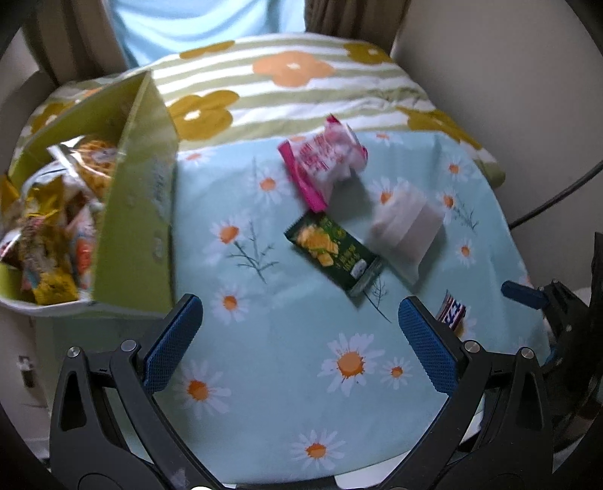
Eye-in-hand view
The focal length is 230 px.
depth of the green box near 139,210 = 6.1 inches
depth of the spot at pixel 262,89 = 24.6 inches
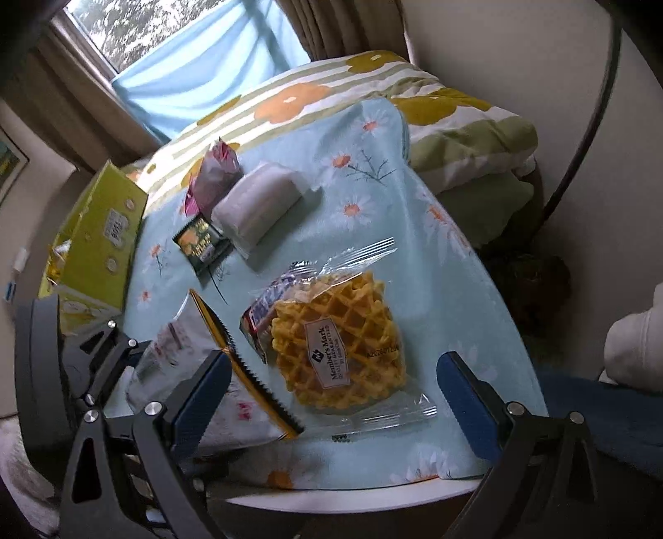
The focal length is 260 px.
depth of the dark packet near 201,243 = 10.1 inches
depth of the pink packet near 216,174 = 10.6 inches
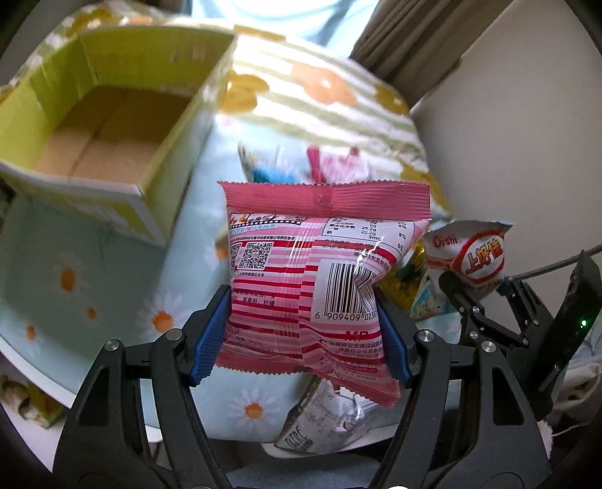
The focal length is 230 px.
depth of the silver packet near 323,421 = 5.7 inches
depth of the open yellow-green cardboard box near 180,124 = 5.5 inches
